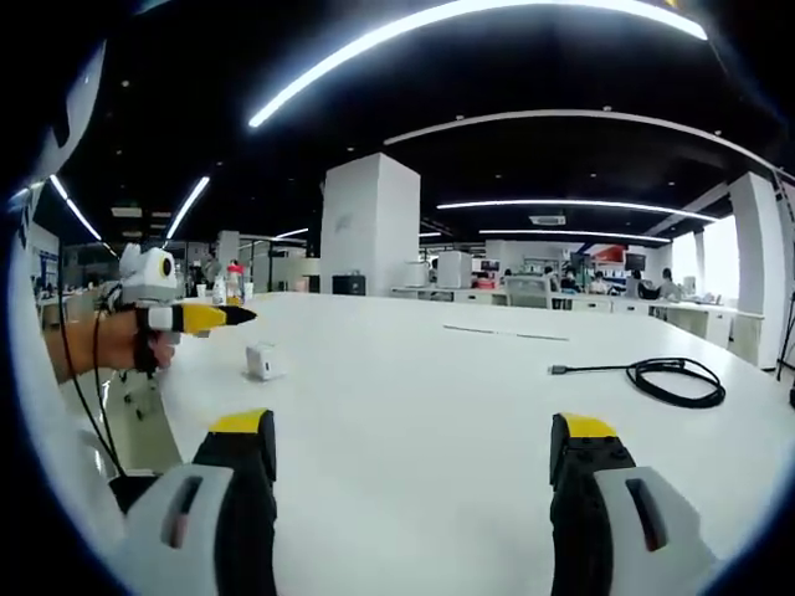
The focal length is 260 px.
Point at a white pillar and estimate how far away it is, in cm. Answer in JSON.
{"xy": [370, 201], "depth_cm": 319.7}
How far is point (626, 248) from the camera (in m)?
4.450
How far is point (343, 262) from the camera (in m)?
3.456
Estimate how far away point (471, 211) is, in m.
5.013
